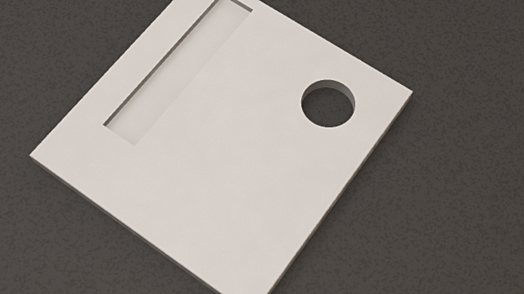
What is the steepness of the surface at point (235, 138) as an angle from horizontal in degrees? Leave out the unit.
0
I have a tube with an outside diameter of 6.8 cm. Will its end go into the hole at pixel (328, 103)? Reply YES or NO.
NO
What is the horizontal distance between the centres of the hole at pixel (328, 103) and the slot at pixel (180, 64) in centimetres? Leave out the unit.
9.4
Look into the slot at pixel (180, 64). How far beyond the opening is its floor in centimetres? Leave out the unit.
0.5
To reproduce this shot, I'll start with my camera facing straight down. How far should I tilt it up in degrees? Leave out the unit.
25
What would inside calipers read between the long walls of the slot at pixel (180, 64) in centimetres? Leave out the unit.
2.5
